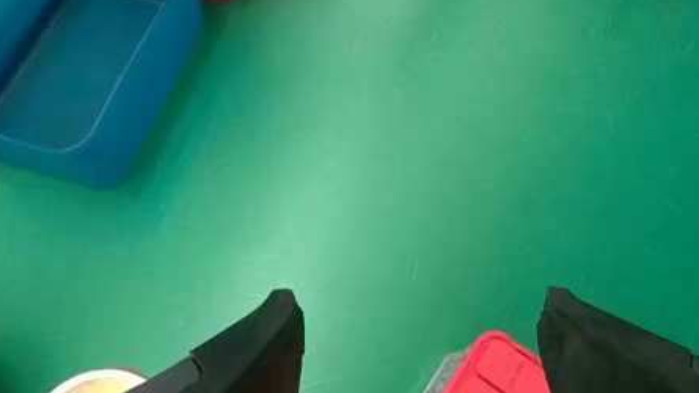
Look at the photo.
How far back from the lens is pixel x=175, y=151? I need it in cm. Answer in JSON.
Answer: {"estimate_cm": 38.1}
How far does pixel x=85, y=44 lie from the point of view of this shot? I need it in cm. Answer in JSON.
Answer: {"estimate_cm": 41.3}
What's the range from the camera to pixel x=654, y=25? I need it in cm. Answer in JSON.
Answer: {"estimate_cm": 45.8}
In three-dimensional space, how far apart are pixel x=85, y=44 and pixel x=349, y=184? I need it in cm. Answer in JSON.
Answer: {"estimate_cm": 23.7}
